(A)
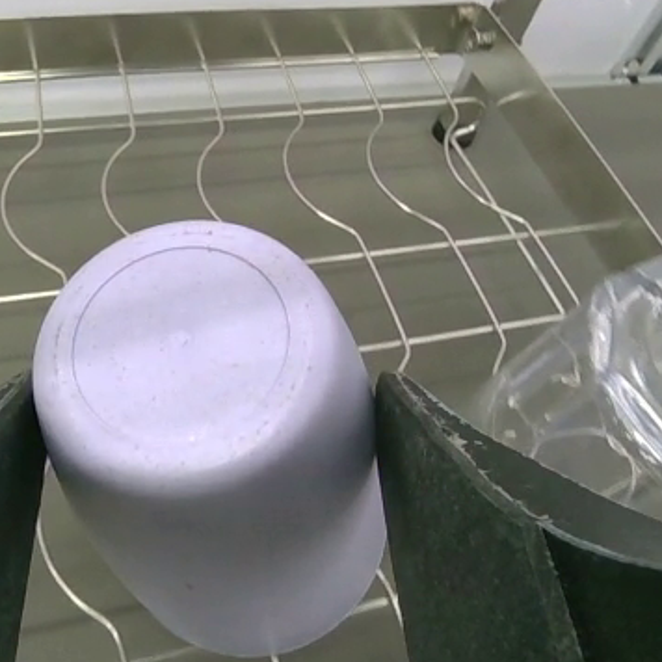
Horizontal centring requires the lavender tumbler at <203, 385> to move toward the right.
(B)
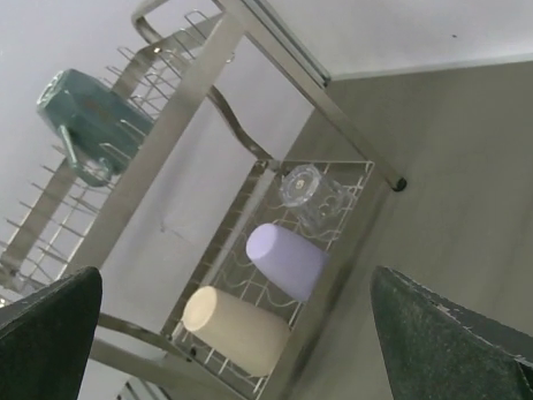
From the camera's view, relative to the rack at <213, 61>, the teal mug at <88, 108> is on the left.
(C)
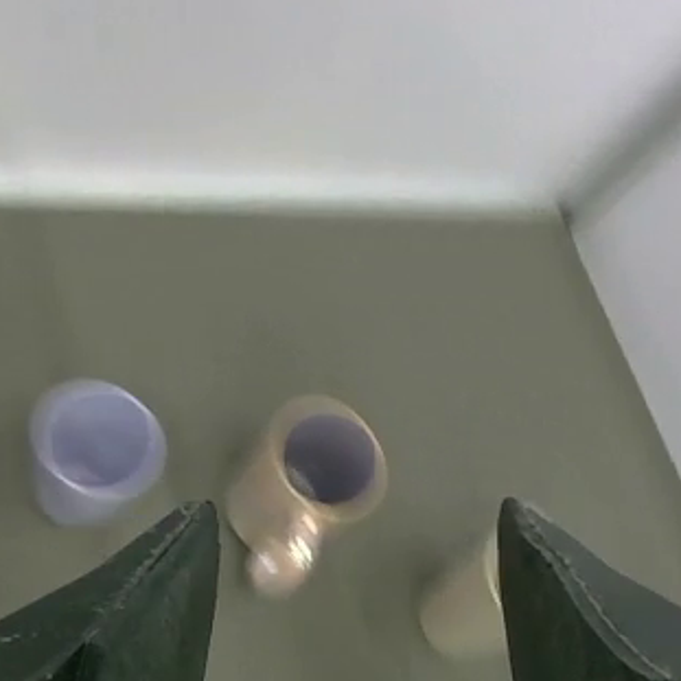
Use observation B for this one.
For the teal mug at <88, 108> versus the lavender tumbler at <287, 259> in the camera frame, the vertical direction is up.
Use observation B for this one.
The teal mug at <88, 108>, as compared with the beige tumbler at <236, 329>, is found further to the left in the image.
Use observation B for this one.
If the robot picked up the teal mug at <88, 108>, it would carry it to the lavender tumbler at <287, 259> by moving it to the right in the frame.
